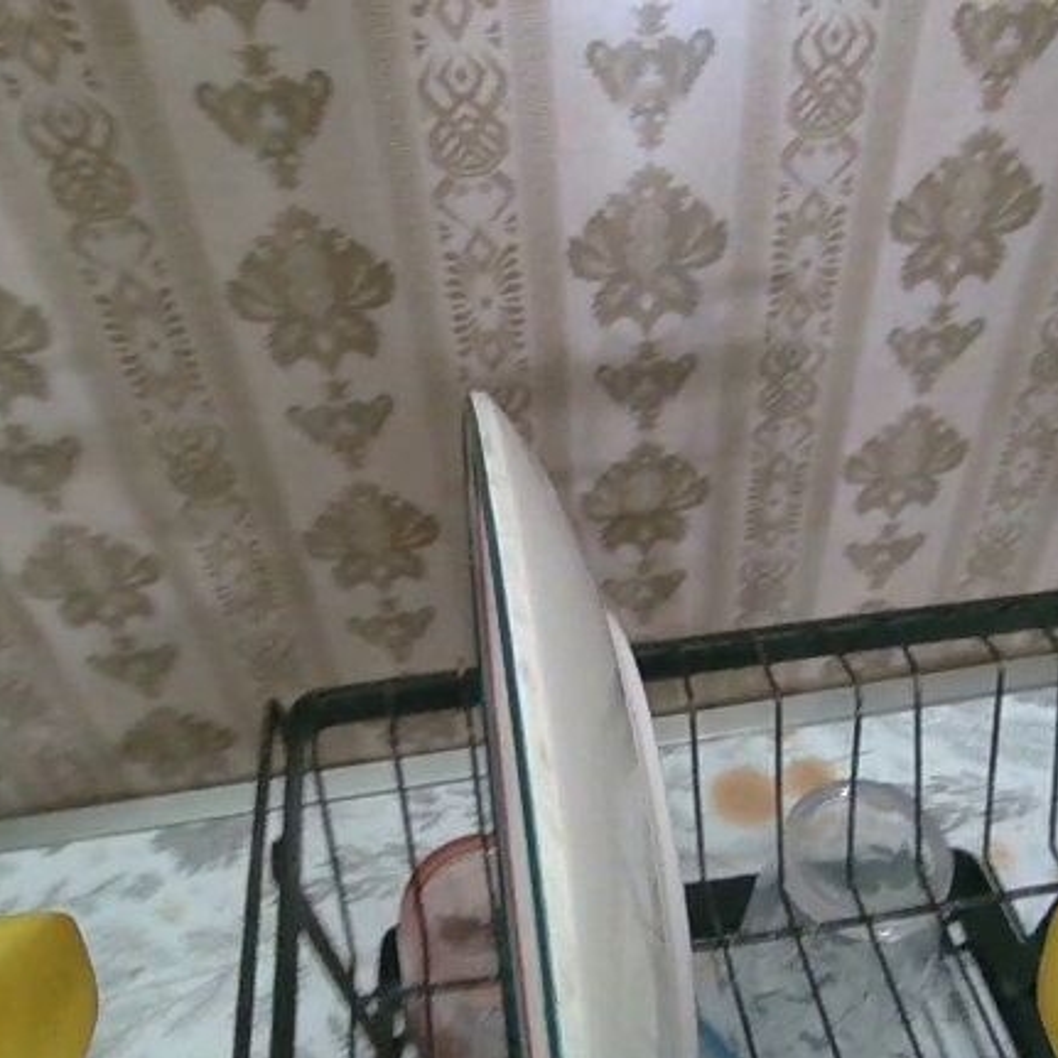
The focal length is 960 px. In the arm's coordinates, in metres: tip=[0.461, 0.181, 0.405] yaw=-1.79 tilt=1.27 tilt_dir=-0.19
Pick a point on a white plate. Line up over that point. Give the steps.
White plate: pixel (592, 897)
Spot straight below the gripper: (575, 1006)
Offset right in the picture ≈ 0.003 m
Offset up in the picture ≈ 0.011 m
Picture right, in the arm's axes = (cos(yaw), sin(yaw)) = (cos(-1.79), sin(-1.79)) = (-0.217, -0.976)
Picture up, in the arm's axes = (-sin(yaw), cos(yaw)) = (0.976, -0.217)
Move = offset right × picture right + offset up × picture up = 0.003 × (-0.217, -0.976) + 0.011 × (0.976, -0.217) = (0.010, -0.005) m
New position = tip + move = (0.461, 0.181) + (0.010, -0.005) = (0.471, 0.176) m
Length of the move = √(0.010² + (-0.005)²) = 0.011 m
Lined up before the move (within 0.02 m)? 0.011 < 0.02, so yes
